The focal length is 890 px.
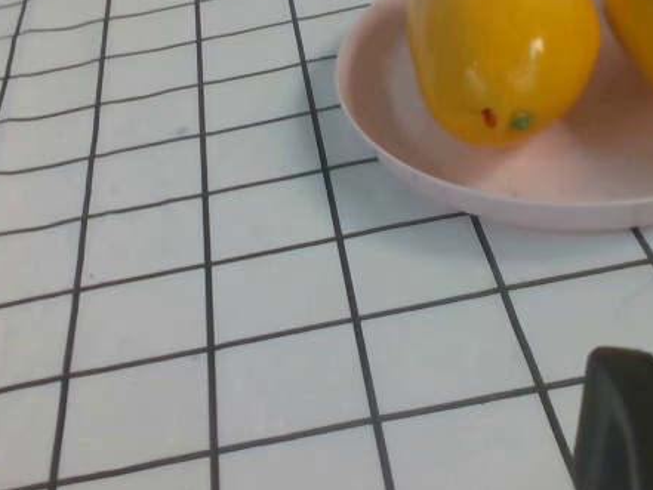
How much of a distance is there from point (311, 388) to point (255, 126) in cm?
15.0

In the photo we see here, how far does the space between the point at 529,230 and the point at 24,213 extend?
212 millimetres

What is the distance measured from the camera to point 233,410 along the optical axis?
0.937 feet

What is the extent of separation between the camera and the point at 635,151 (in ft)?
1.089

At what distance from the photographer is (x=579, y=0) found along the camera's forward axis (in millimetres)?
314

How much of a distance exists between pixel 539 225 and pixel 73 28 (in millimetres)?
314

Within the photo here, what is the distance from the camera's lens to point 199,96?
422 mm

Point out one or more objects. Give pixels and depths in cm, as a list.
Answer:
- pink plate (553, 175): 33.1 cm

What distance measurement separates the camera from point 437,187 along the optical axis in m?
0.314

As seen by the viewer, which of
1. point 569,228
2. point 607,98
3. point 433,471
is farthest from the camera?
point 607,98

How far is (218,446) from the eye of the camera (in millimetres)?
277

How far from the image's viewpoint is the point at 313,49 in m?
0.431

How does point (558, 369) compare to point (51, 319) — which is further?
point (51, 319)

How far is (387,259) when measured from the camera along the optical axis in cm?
31.9

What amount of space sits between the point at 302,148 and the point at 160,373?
12.1 cm

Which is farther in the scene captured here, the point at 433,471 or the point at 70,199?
the point at 70,199

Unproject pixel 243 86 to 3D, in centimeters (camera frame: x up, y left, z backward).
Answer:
(7.5, 3.9, -42.1)

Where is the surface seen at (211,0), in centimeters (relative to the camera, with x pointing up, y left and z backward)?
(13.5, 6.4, -49.1)
